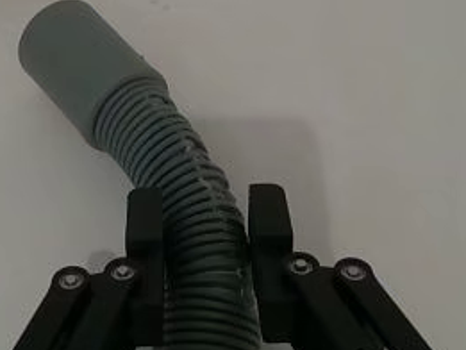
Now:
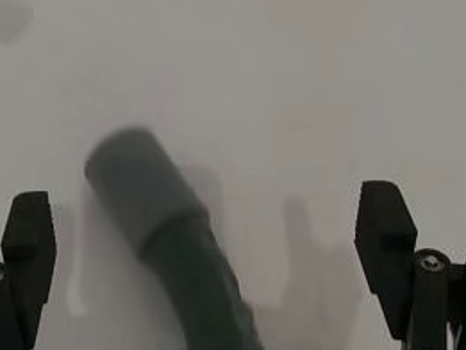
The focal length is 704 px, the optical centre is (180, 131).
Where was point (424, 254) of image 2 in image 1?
on the gripper
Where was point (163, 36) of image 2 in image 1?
out of view
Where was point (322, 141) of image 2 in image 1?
out of view
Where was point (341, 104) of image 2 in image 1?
out of view
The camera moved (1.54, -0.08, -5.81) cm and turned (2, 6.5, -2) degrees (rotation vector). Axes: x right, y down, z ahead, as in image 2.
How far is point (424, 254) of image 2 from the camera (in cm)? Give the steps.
Same point in image 1: it moves with the camera, so can't triangulate
Depth ≈ 15.4 cm
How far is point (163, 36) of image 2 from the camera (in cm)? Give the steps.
Same point in image 1: out of view, so can't triangulate
Depth ≈ 30.0 cm
